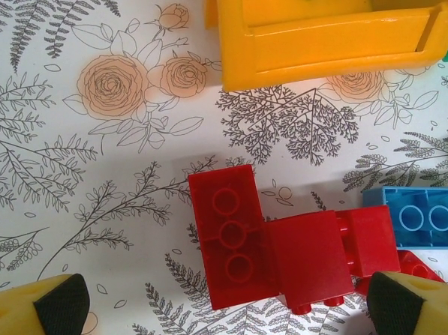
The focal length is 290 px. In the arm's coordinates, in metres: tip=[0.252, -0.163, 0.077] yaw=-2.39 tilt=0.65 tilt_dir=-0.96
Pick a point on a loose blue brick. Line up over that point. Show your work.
Loose blue brick: pixel (422, 217)
Where the gripper would land: (217, 271)
Gap right in the image ≈ 0.105 m
Gap up in the image ≈ 0.024 m
Image right, in the arm's axes = (cos(yaw), sin(yaw)) = (cos(-2.39), sin(-2.39)) = (-0.731, -0.683)
Image up, in the arm's axes = (-sin(yaw), cos(yaw)) = (0.683, -0.731)
Move = gap right · image right + gap up · image up = 0.105 · (-0.731, -0.683) + 0.024 · (0.683, -0.731) = (-0.060, -0.089) m
New position = tip + move = (0.252, -0.163) + (-0.060, -0.089) = (0.192, -0.252) m
Length of the move = √((-0.060)² + (-0.089)²) = 0.107 m
Lined up before moving (within 0.02 m)? 0.107 ≥ 0.02, so no
